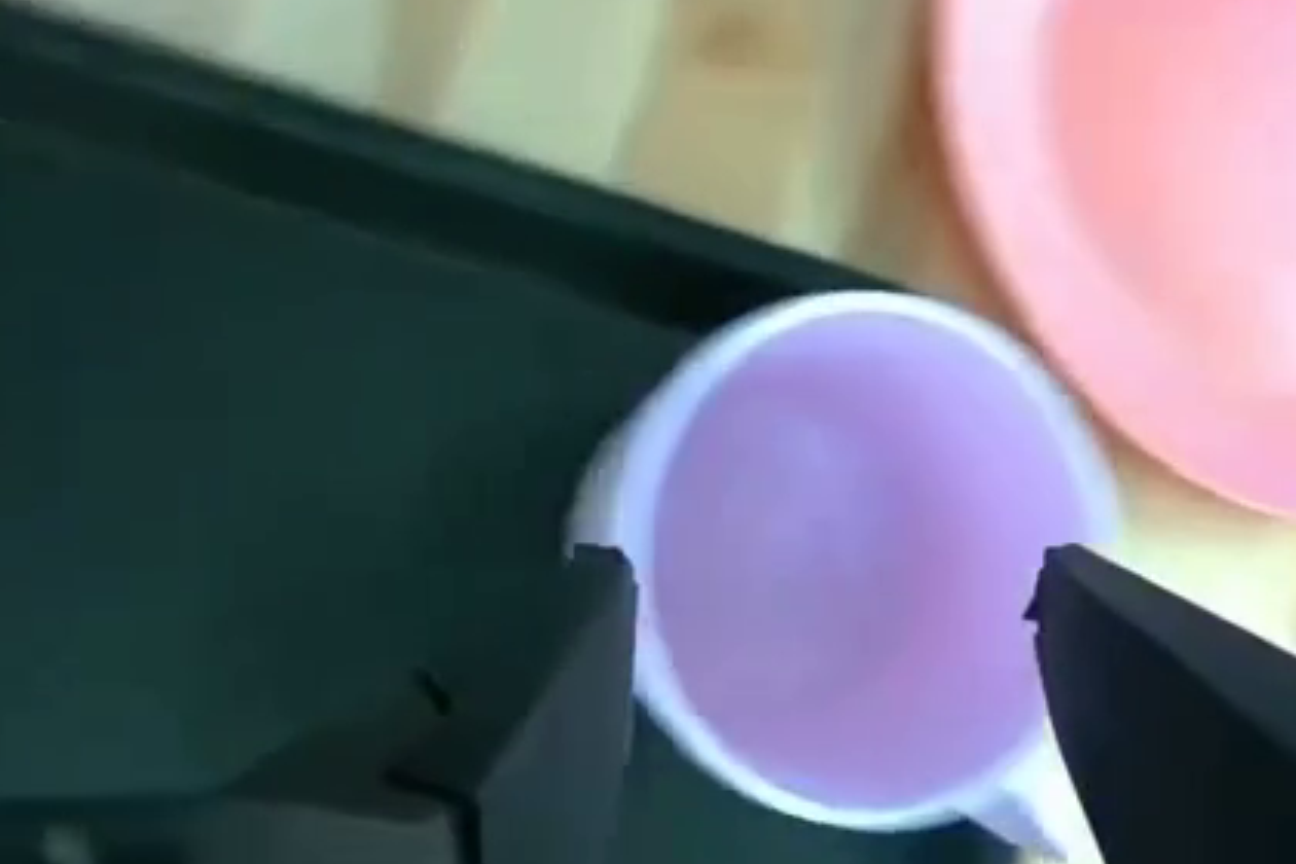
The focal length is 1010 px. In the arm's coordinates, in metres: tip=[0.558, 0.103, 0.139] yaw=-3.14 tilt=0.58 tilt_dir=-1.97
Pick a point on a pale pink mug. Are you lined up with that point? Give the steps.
Pale pink mug: at (850, 556)
Spot straight below the gripper: (674, 599)
Gap right in the image ≈ 0.040 m
Gap up in the image ≈ 0.010 m
Image right, in the arm's axes = (cos(yaw), sin(yaw)) = (cos(-3.14), sin(-3.14)) = (-1.000, -0.002)
Image up, in the arm's axes = (-sin(yaw), cos(yaw)) = (0.002, -1.000)
Move = gap right × image right + gap up × image up = 0.040 × (-1.000, -0.002) + 0.010 × (0.002, -1.000) = (-0.040, -0.010) m
Target = tip + move = (0.558, 0.103) + (-0.040, -0.010) = (0.518, 0.093) m
Distance to move = √((-0.040)² + (-0.010)²) = 0.041 m
Lined up (within 0.02 m)? 0.041 ≥ 0.02, so no
